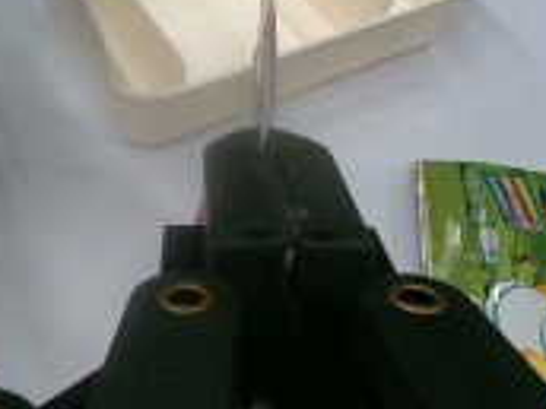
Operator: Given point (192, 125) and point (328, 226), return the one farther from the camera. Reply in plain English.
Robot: Of the pair point (192, 125) and point (328, 226), the one farther out is point (192, 125).
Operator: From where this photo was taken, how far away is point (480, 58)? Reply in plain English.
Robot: The distance between the lens and point (480, 58) is 43.9 centimeters.
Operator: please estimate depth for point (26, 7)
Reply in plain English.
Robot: The depth at point (26, 7) is 40.6 centimeters.
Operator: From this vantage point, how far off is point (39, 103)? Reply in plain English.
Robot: The depth of point (39, 103) is 36.9 centimeters.
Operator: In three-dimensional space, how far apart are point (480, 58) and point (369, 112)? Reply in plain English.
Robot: Going straight from point (480, 58) to point (369, 112) covers 9.1 centimeters.
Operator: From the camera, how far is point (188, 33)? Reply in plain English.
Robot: The picture puts point (188, 33) at a depth of 41.1 centimeters.
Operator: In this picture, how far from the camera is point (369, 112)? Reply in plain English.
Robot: From the lens, point (369, 112) is about 40.0 centimeters away.
